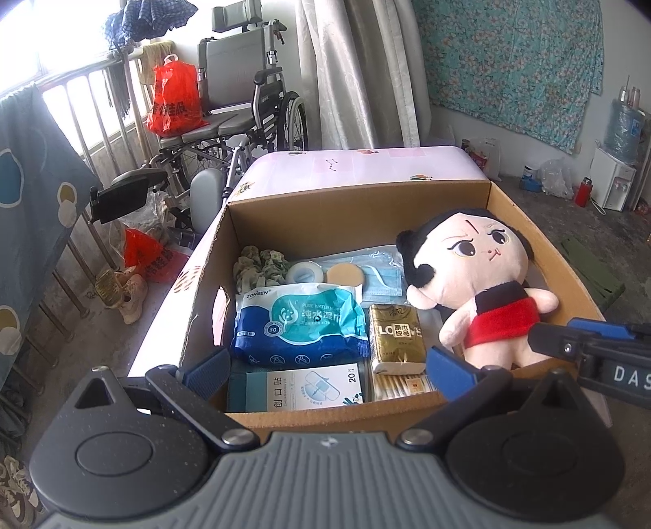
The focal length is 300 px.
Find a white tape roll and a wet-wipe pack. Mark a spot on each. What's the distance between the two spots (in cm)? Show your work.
White tape roll: at (304, 272), depth ≈ 40.5 cm
Wet-wipe pack: at (301, 324), depth ≈ 31.9 cm
Difference in the image plane ≈ 5.5 cm
Depth difference = 40.5 - 31.9 = 8.6 cm
Total distance = sqrt(difference in the image plane^2 + depth difference^2) = sqrt(5.5^2 + 8.6^2) = 10.2 cm
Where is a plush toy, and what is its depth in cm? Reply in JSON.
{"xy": [466, 263], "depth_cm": 29.4}
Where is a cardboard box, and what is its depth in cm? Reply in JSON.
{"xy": [304, 224], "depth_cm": 40.8}
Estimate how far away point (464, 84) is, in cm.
133.1
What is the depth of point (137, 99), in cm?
166.4
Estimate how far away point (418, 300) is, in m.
0.33
